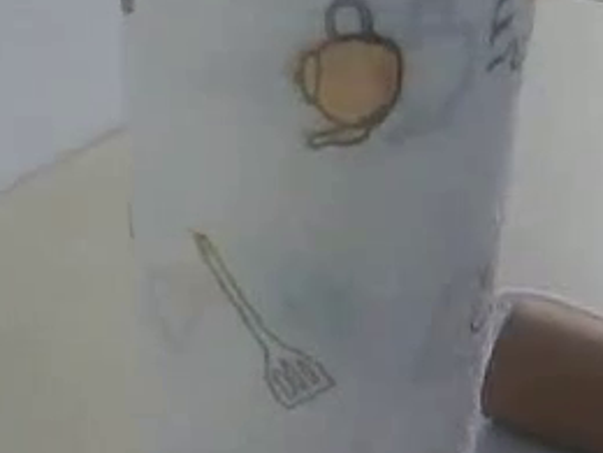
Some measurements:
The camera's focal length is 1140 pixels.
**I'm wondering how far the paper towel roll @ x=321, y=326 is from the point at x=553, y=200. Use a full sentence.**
A string stretched from the point at x=553, y=200 to the paper towel roll @ x=321, y=326 would measure 44.1 cm.

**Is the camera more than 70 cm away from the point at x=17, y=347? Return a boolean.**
False

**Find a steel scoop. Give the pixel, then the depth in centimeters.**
I can't spot any steel scoop.

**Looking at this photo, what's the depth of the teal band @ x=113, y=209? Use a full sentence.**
I don't see the teal band anywhere in the frame.

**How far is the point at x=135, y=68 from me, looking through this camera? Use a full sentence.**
The distance between the lens and the point at x=135, y=68 is 20.7 cm.

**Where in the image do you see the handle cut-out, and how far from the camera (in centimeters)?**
No handle cut-out in view, so I can't say.

